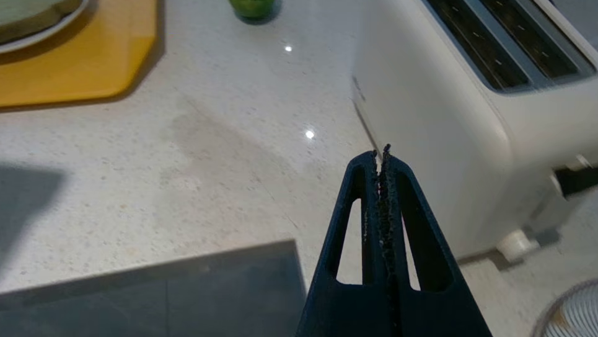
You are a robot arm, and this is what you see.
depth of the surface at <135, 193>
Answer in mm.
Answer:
371 millimetres
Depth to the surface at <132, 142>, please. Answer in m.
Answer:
0.401 metres
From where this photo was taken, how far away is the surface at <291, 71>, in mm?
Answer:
468 millimetres
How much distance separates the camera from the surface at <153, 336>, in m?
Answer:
0.302 metres
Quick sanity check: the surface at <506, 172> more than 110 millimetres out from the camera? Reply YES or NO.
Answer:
YES
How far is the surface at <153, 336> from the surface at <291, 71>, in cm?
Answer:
30.6 centimetres
